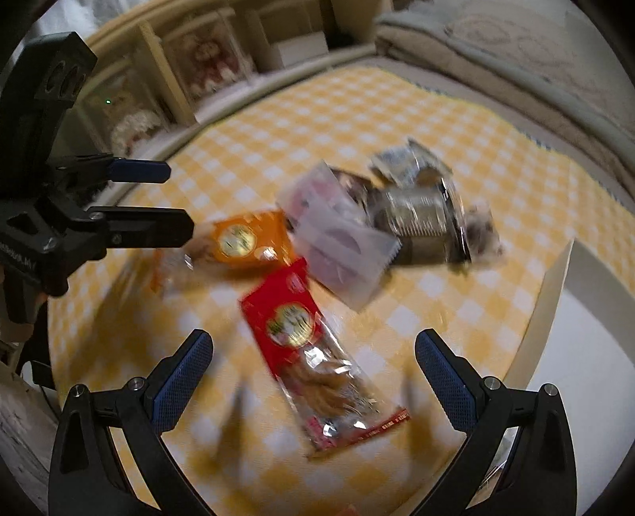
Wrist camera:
Depth estimate for the spot at pixel [224, 422], please.
=> 134 mm
please estimate depth for the spot at pixel [216, 63]
=> 354 mm
How big is the depth gap between the spot at pixel [244, 120] and the spot at pixel [316, 459]?
=> 205 mm
Guess how far the spot at pixel [214, 329] is from the lens.
=> 172 mm
Which object has the greater depth, the spot at pixel [114, 332] or the spot at pixel [115, 264]?
=> the spot at pixel [115, 264]
